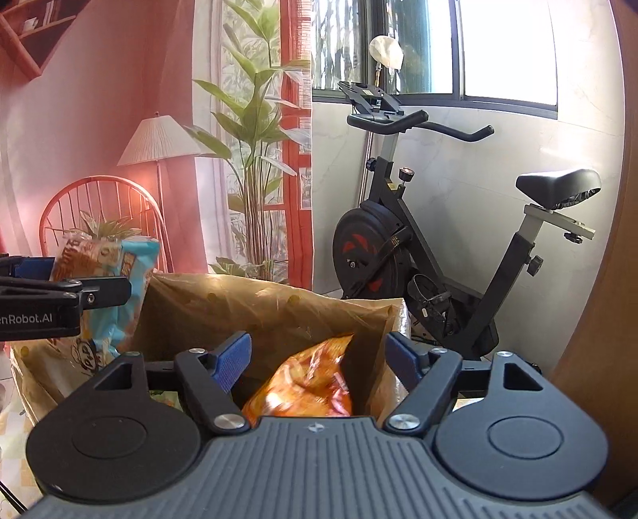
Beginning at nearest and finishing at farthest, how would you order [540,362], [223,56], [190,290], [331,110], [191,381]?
[191,381], [190,290], [223,56], [540,362], [331,110]

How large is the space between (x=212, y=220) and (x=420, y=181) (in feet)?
2.83

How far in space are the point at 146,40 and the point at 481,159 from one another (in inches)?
44.61

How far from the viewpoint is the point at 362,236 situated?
1.15 meters

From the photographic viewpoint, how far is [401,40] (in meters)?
1.20

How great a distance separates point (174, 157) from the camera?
70.0 centimetres

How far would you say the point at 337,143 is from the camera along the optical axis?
50.10 inches

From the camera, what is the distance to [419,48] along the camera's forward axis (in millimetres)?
1141

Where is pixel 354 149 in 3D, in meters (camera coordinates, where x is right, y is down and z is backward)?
(0.175, -0.529, -1.300)

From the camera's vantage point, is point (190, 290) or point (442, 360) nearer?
point (442, 360)

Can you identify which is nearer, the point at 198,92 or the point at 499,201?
the point at 198,92

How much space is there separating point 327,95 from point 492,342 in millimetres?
1231

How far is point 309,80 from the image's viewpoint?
2.677 feet

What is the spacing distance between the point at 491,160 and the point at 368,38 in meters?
1.00

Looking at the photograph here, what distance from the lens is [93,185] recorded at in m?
0.60

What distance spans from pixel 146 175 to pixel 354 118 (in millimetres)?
597

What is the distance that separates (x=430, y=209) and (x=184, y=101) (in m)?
1.01

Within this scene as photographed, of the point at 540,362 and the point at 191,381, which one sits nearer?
the point at 191,381

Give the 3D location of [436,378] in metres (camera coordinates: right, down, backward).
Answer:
(0.033, 0.031, -0.073)

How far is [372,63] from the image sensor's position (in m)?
1.30

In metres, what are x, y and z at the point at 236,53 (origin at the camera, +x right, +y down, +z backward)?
(-0.225, -0.593, -0.668)

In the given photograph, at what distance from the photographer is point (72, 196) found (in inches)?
22.57

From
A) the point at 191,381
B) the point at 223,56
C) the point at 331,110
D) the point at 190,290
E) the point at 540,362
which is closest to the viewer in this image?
the point at 191,381
